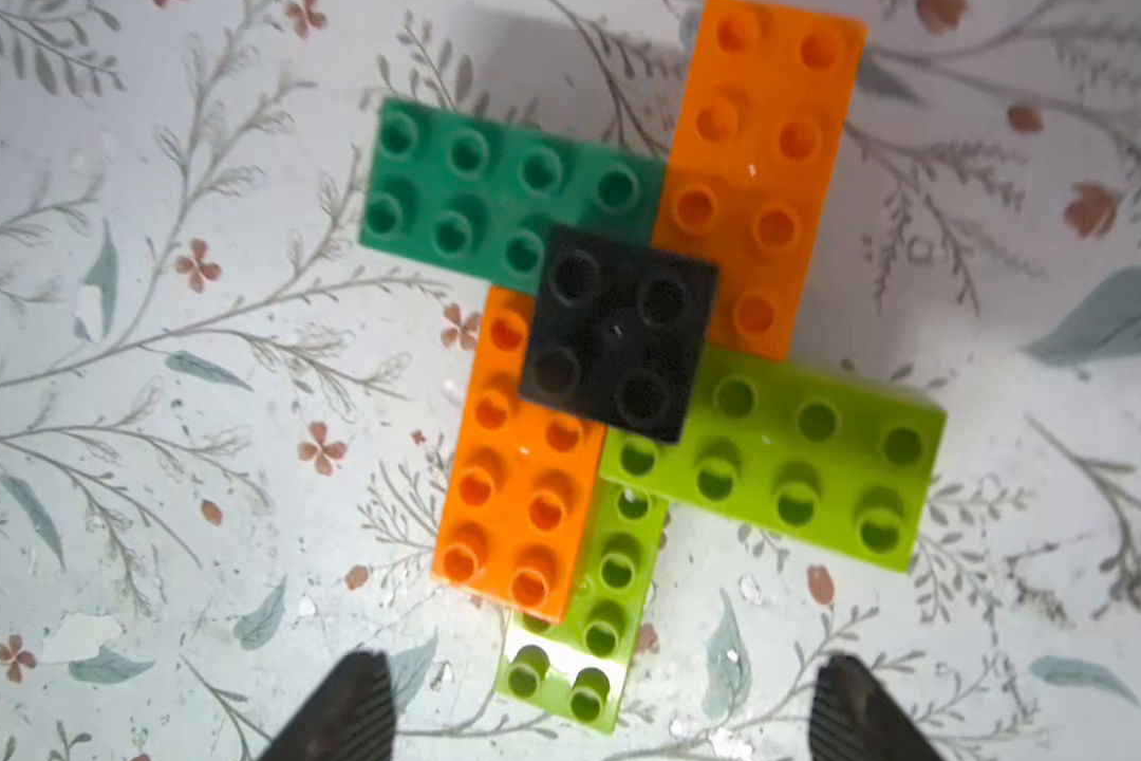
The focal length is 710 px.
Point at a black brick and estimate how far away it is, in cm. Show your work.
Position in the image: (618, 333)
Edge pixels: (533, 315), (701, 356)
Apparent span = √((701 − 533)² + (356 − 315)²) = 173 px
Physical span ≈ 3.1 cm
Depth = focal length × physical span ÷ apparent span = 710 × 3.1 ÷ 173 = 12.7 cm
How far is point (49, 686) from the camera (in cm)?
23.2
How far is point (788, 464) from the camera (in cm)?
14.3
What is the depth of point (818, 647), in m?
0.183
